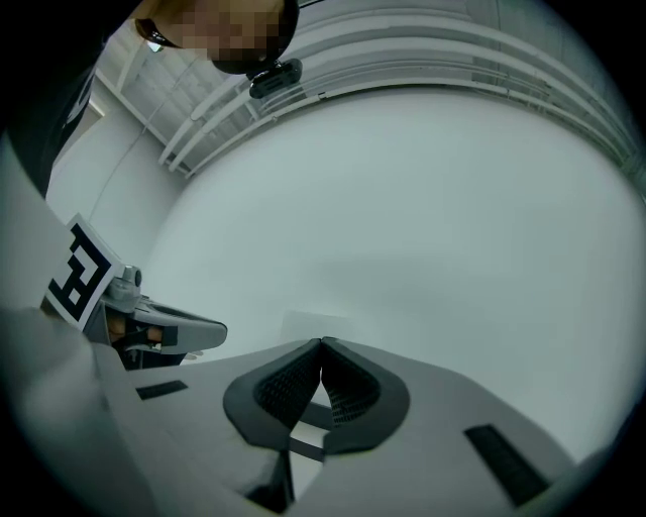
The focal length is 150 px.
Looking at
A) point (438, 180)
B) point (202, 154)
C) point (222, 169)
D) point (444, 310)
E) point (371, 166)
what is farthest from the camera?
point (202, 154)

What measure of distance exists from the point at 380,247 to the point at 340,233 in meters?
0.087

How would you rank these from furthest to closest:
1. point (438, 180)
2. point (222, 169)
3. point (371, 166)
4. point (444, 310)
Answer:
point (222, 169) → point (371, 166) → point (438, 180) → point (444, 310)

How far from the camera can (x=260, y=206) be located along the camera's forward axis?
47.3cm

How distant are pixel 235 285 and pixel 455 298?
1.535 ft

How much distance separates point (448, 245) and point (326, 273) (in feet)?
0.755

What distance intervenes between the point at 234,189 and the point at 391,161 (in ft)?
2.230

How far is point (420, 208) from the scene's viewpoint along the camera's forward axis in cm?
27.4

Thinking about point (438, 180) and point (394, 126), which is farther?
point (394, 126)

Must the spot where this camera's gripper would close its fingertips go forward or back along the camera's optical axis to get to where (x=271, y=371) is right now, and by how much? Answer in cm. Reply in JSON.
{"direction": "back", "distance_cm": 4.7}

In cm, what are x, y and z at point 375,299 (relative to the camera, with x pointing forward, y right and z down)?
(23.7, 8.5, 6.6)

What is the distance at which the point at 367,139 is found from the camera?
44.5 centimetres

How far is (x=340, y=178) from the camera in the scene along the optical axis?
39.4 cm

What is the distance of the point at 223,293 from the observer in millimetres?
368

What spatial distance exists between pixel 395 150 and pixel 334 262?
0.390m

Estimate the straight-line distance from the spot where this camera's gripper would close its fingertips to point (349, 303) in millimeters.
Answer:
153

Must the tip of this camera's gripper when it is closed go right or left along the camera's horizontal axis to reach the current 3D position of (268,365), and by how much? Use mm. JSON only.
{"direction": "left", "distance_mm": 20}

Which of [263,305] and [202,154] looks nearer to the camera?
[263,305]

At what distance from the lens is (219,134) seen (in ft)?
3.973

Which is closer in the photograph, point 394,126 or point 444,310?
point 444,310

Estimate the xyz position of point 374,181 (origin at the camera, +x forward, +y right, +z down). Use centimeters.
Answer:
(34.6, 12.7, -19.3)

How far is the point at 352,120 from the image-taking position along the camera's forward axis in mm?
562

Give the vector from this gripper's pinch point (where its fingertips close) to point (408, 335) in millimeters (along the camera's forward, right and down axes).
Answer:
(90, 133, 62)

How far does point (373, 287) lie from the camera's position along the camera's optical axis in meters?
0.246

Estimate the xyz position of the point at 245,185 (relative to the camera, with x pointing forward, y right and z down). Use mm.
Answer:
(605, -352, -331)

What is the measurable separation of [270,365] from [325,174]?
476mm

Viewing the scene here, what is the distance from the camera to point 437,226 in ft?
0.811
